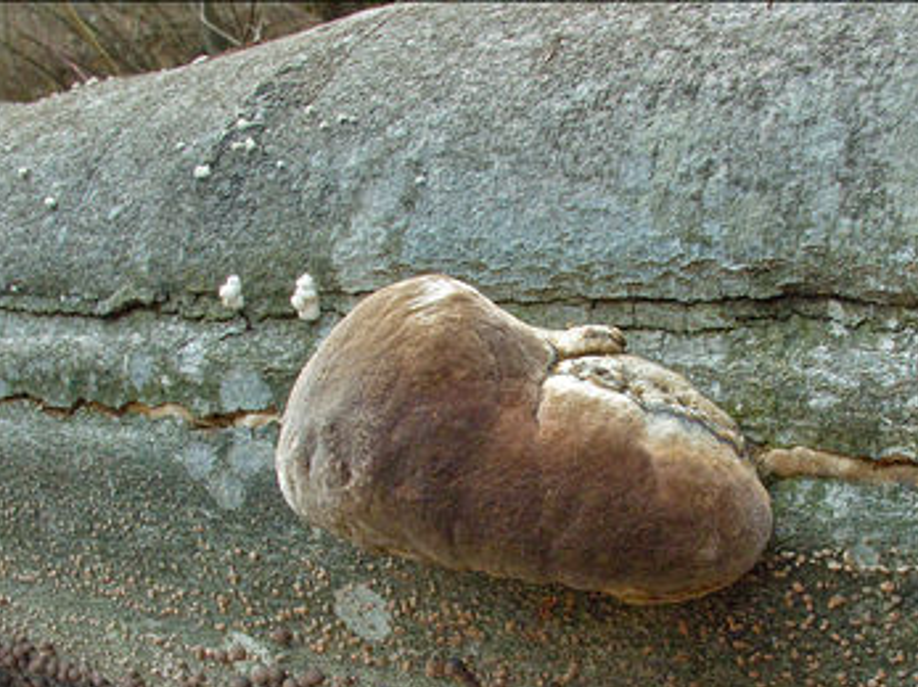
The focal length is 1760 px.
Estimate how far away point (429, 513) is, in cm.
44.4
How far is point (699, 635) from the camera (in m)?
0.508
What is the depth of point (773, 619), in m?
0.494
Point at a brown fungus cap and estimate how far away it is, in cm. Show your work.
Position in the image: (519, 450)
Endpoints: (292, 392), (768, 524)
Size in the image = √((768 - 292)² + (524 - 392)²) = 494 px
Physical size ≈ 12.5 cm
Depth = focal length × physical size / size in the image = 1760 × 12.5 / 494 = 44.5 cm
